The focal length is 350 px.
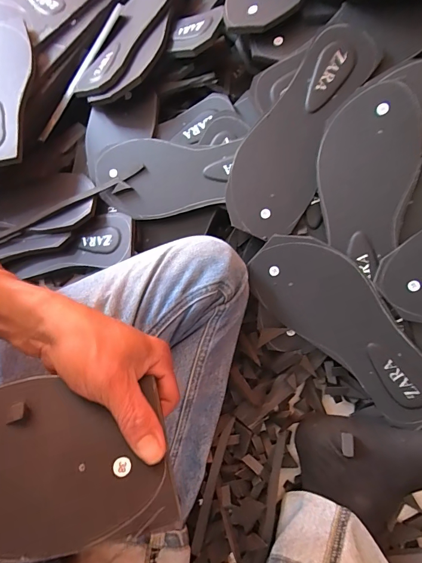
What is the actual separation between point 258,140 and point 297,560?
1.415 ft

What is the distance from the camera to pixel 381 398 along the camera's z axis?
1.262ft

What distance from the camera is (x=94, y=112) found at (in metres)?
0.497

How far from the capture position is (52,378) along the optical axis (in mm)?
240

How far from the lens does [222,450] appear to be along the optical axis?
391mm

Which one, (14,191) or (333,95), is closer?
(333,95)

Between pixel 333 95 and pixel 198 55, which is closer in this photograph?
pixel 333 95

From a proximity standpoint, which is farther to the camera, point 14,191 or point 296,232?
point 14,191

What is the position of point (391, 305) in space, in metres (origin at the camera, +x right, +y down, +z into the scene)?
(0.191, 0.025, 0.369)

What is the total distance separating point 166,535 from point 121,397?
22.1 cm

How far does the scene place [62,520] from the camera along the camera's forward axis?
0.201 m

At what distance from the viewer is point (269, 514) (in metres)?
0.364

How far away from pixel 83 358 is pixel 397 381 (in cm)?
32.2

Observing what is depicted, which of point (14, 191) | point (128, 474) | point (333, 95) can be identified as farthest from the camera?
point (14, 191)

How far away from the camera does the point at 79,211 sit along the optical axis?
46.3 cm

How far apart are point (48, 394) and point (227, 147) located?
33.6 cm

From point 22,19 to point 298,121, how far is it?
472mm

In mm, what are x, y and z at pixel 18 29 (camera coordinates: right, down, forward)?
(-285, -373, 514)

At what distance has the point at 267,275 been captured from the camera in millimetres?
403

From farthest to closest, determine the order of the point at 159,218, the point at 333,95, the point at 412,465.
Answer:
the point at 159,218 → the point at 333,95 → the point at 412,465

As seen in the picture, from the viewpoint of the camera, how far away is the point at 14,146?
436 millimetres

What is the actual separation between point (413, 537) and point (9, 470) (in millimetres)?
403

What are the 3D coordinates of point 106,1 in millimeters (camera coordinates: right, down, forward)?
(-164, -439, 545)
